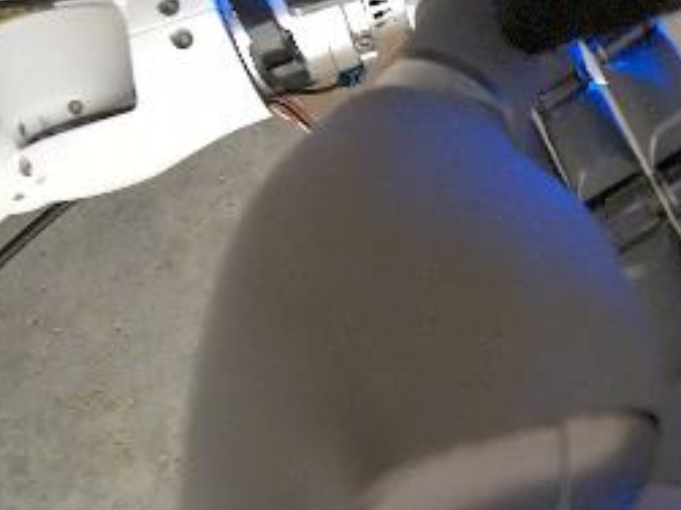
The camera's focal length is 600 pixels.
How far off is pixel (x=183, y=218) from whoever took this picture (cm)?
It's roughly 78.9 cm from the lens.
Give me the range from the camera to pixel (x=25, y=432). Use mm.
Pixel (x=25, y=432) sits about 798 mm away.
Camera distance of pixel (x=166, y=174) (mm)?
Depth: 795 mm.
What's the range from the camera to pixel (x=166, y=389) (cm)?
78.2 cm.
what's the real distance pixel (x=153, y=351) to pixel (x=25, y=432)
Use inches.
They're about 5.5 in apart.
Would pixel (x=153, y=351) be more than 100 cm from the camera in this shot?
no
